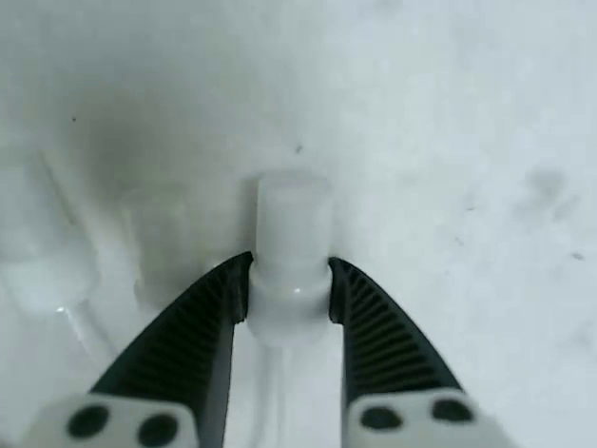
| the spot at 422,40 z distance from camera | 9.4 cm |
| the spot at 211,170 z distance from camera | 11.4 cm |
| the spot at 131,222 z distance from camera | 12.5 cm |
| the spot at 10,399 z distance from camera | 17.6 cm |
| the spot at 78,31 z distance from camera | 10.1 cm |
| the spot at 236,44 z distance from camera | 9.8 cm |
